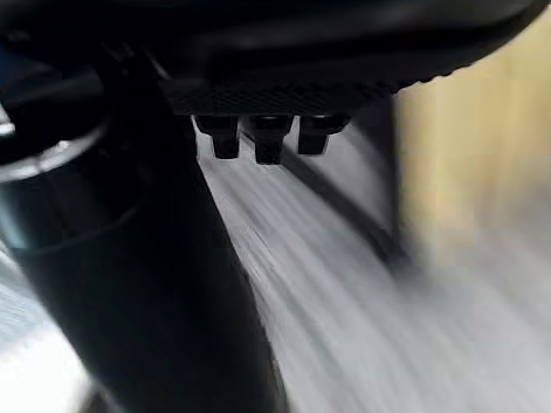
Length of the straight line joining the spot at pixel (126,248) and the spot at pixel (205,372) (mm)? About 32 mm apart.
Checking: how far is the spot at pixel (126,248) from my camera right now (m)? The spot at pixel (126,248) sits about 0.050 m away.
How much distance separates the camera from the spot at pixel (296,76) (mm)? The camera is 60 mm from the spot at pixel (296,76).
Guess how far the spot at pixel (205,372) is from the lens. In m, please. Around 0.067 m.
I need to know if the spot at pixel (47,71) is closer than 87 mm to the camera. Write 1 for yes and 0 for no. 1
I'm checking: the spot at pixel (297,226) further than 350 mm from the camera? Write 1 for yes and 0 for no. 1
